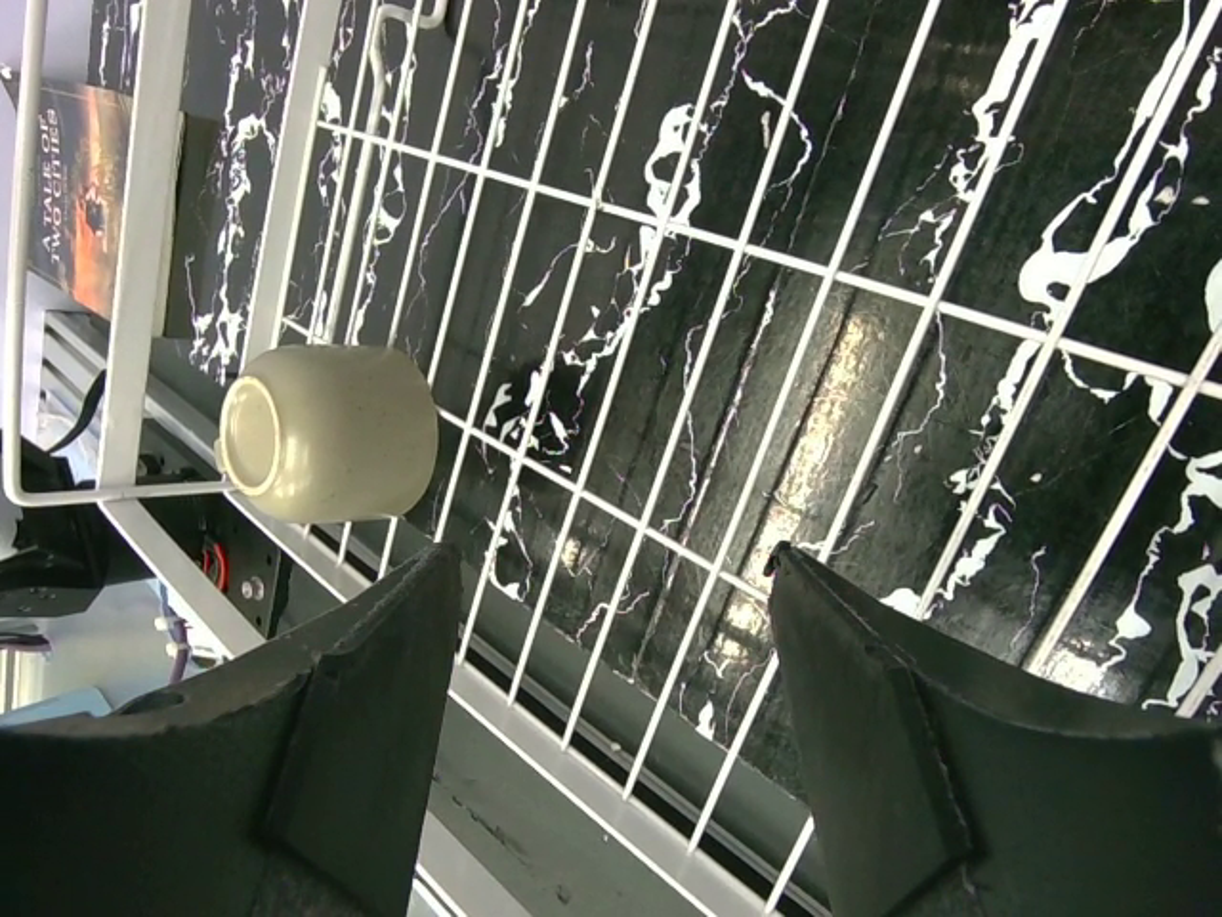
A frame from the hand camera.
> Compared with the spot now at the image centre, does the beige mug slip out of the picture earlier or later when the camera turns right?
earlier
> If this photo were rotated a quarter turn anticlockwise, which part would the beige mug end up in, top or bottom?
bottom
